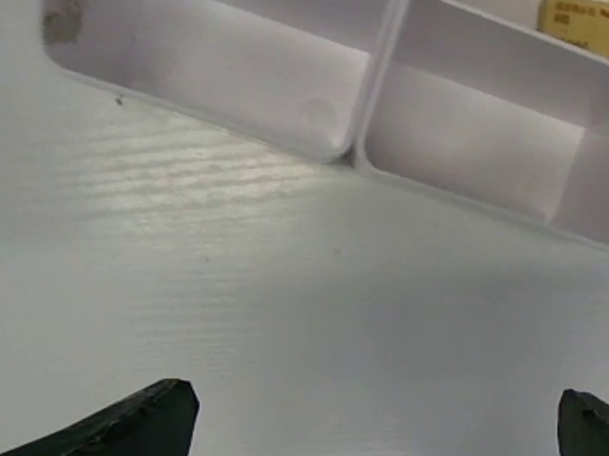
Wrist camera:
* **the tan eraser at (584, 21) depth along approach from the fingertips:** 0.170 m
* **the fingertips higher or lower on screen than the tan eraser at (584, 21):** lower
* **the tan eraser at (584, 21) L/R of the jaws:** right
